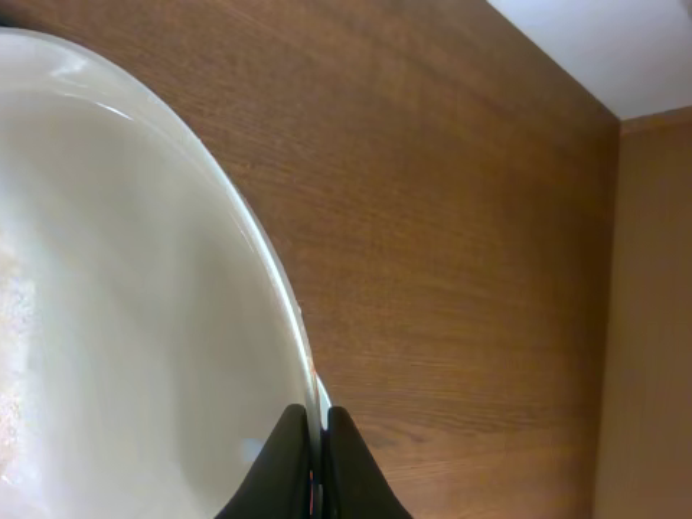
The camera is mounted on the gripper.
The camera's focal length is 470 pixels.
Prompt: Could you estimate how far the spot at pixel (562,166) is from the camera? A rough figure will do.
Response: 58 centimetres

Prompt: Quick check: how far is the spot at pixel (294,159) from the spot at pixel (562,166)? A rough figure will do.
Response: 40 centimetres

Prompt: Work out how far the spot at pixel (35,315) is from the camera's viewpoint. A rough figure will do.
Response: 14 centimetres

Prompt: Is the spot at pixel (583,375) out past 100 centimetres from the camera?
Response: no

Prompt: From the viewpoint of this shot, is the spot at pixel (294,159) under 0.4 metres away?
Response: yes

